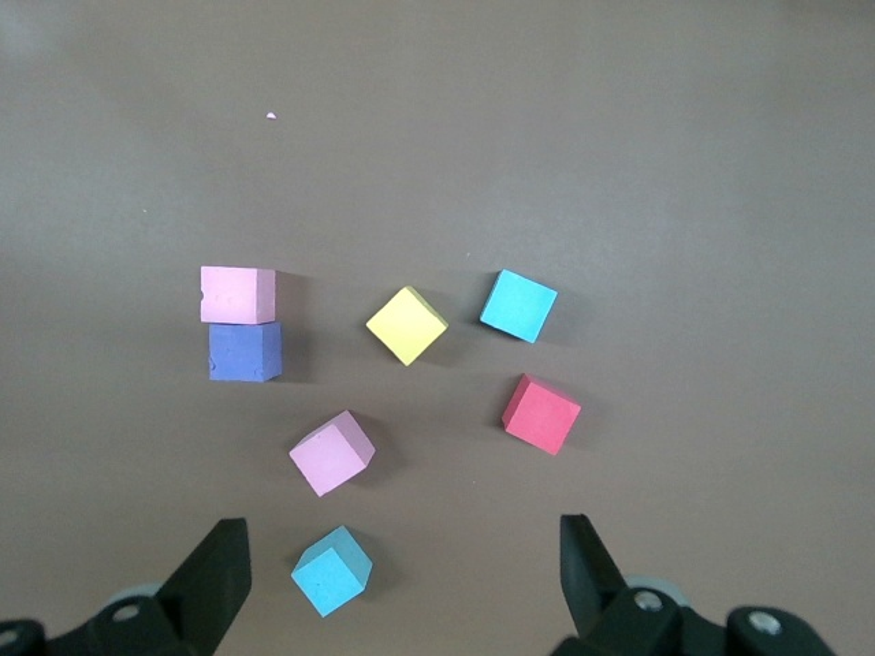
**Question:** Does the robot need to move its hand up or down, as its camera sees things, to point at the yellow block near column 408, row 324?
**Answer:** Up.

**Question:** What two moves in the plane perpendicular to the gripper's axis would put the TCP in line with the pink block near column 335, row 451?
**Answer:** Left: 9.7 cm; down: 11.5 cm.

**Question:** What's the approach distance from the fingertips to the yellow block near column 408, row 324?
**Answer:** About 39.3 cm.

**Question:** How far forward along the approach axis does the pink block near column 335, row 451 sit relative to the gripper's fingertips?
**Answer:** About 39.0 cm.

